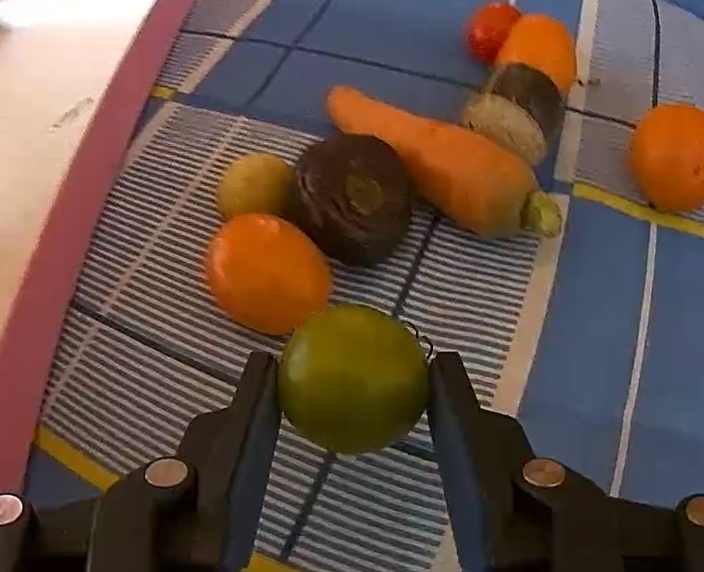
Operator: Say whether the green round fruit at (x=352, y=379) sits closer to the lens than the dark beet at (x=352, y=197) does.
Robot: Yep.
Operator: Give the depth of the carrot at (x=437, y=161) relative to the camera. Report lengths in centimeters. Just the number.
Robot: 17.3
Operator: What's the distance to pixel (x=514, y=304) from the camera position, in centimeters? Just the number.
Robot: 16.8
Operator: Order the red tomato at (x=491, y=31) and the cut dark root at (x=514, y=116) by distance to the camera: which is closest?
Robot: cut dark root
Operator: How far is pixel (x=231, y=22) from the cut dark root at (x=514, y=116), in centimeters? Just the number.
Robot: 16.8
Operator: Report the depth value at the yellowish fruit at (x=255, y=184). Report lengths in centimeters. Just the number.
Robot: 17.8
